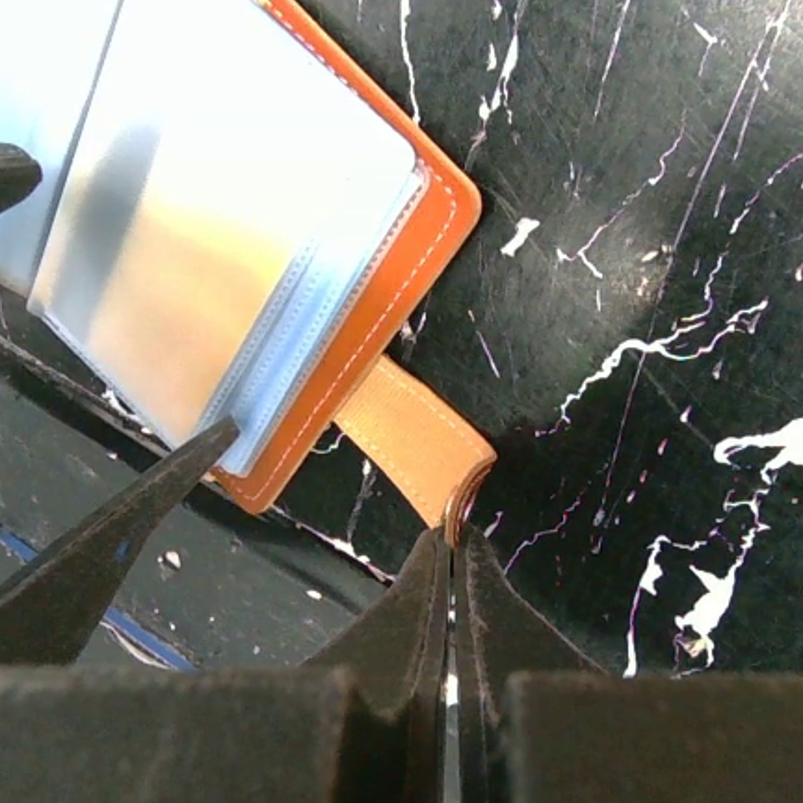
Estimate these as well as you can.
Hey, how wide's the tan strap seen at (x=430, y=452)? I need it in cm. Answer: 2.0 cm
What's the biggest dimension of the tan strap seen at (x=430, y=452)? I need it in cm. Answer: 3.4 cm
